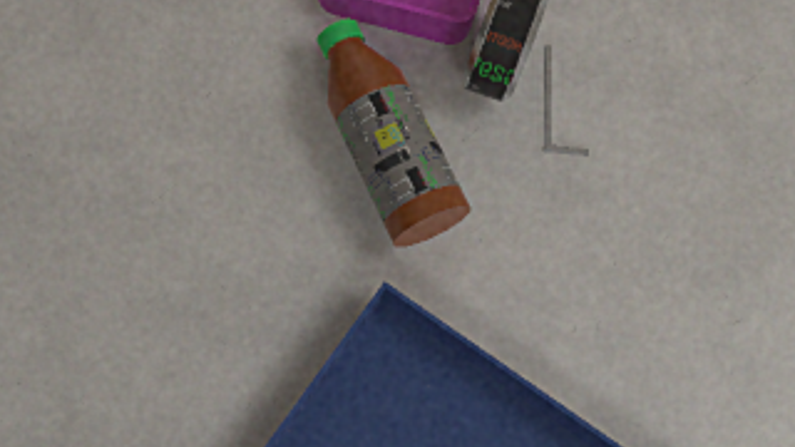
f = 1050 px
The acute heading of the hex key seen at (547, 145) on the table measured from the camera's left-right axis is 87 deg.
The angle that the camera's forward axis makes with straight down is 20 deg.
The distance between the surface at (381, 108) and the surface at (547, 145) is 13 centimeters.
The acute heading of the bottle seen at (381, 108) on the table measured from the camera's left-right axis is 65 deg.
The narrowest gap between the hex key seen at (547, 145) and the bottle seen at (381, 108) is 8 centimeters.
